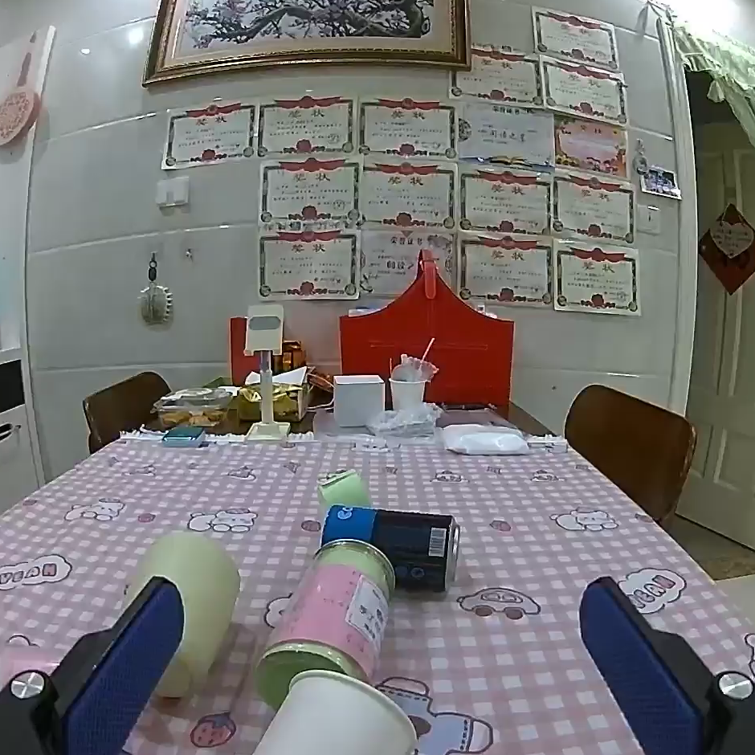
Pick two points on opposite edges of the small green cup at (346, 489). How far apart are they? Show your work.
True size ~ 5.1 cm
Opposite edges: (318, 494), (366, 486)
Apparent size = sqrt((366 - 318)**2 + (494 - 486)**2) = 49 px
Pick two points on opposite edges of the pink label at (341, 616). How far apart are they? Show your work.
True size ~ 6.0 cm
Opposite edges: (291, 599), (383, 630)
Apparent size = sqrt((383 - 291)**2 + (630 - 599)**2) = 97 px
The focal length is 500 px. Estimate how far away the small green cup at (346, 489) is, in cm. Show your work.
Distance from the camera = focal length * true size / apparent size = 500 * 5.1 / 49 = 52.0 cm
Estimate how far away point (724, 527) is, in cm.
197.4
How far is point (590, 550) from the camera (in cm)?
48.3
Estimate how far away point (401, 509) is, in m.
0.59
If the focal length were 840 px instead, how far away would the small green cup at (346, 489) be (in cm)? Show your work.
Distance from the camera = focal length * true size / apparent size = 840 * 5.1 / 49 = 87.4 cm
